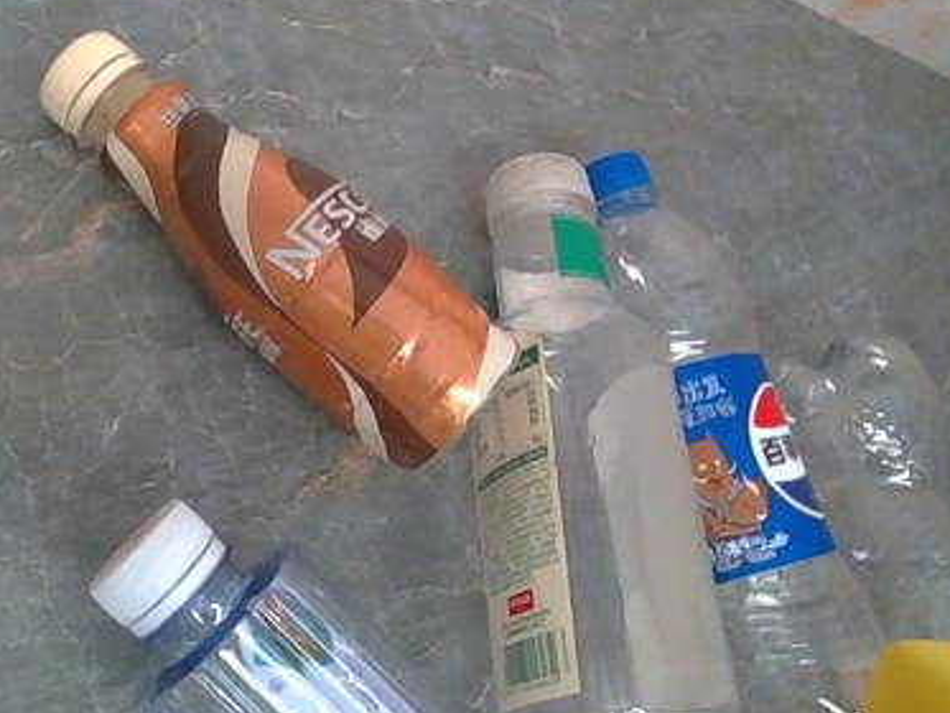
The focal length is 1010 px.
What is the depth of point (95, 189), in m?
0.32
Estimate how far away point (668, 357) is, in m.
0.34
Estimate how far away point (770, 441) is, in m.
0.36
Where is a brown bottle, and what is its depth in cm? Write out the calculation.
Pixel: (317, 281)
Edges: (61, 54), (466, 415)
Apparent size = sqrt((466 - 61)^2 + (415 - 54)^2) = 543 px
Actual size: about 16.1 cm
Depth = focal length * actual size / apparent size = 1010 * 16.1 / 543 = 29.9 cm
